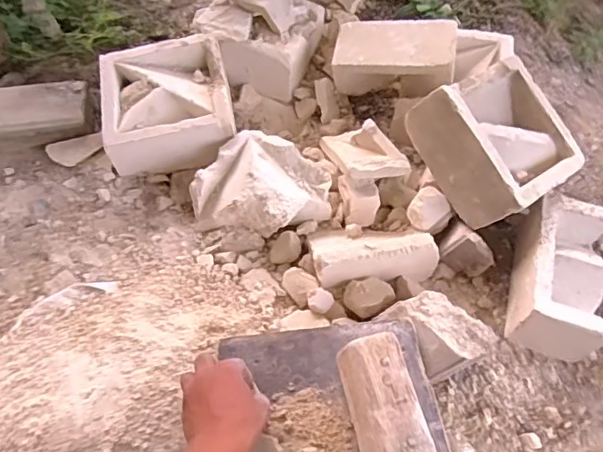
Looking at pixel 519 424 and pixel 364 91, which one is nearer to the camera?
pixel 519 424

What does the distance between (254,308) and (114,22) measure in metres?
0.663

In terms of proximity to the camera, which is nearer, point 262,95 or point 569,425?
point 569,425

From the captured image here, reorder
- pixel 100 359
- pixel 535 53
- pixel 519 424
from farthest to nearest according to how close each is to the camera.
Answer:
1. pixel 535 53
2. pixel 519 424
3. pixel 100 359

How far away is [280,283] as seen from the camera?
0.761 meters

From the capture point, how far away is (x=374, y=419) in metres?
0.510

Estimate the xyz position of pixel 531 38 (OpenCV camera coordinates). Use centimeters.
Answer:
(46.3, -37.8, 111.0)

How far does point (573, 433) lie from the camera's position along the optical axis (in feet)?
2.266

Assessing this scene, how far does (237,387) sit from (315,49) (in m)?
0.702

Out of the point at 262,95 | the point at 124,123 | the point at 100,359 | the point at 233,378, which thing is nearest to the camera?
the point at 233,378

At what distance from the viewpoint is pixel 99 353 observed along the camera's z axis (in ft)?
2.012

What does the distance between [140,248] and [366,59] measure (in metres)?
0.476

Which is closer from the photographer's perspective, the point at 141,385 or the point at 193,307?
the point at 141,385

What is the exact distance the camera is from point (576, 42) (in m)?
1.156

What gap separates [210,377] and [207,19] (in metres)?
0.637

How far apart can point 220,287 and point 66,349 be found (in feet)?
0.696

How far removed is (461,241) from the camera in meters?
0.776

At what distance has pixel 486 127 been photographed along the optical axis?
74.6 centimetres

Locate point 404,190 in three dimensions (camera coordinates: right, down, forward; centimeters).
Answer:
(16.3, -5.6, 86.7)

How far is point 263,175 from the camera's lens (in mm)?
786

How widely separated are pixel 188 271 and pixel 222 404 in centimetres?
28.8

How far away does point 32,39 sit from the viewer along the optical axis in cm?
98.5

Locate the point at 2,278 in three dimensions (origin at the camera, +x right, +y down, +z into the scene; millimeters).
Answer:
(-428, 75, 759)
